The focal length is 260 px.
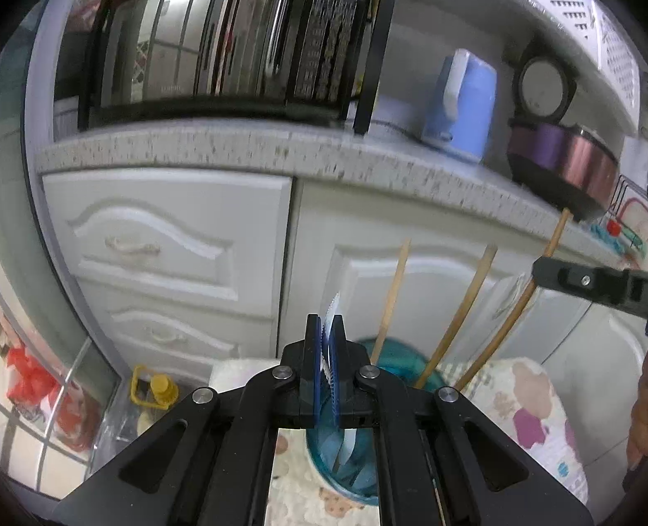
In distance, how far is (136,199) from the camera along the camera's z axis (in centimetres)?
25.0

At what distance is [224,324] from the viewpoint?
0.39 m

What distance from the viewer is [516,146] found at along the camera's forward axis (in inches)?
18.75

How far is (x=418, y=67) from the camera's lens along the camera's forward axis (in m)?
0.52

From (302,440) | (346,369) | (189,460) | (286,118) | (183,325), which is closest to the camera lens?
(189,460)

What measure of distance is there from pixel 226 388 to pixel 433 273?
0.32 meters

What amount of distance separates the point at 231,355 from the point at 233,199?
1.033 feet

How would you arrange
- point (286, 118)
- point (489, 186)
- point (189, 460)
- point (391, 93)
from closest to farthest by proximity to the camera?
point (189, 460) → point (489, 186) → point (286, 118) → point (391, 93)

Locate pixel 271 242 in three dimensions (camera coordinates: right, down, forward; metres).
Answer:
(-0.061, -0.024, 0.293)

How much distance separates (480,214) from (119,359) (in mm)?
871

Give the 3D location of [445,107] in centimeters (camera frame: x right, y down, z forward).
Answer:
(24.0, -30.6, 39.2)

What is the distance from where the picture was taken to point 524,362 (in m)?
0.35

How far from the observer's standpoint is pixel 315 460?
0.12 m

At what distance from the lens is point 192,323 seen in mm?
392

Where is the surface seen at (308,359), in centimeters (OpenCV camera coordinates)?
(-0.6, 3.5, 8.8)

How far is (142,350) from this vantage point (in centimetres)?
46.0

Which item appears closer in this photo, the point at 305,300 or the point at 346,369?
the point at 346,369

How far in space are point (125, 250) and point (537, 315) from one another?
81.1cm

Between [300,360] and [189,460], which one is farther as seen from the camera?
[300,360]

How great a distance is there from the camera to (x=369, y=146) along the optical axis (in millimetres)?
241

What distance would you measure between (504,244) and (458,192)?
146 millimetres

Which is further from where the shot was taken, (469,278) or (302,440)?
(469,278)

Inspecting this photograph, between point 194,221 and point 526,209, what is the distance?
43.2cm
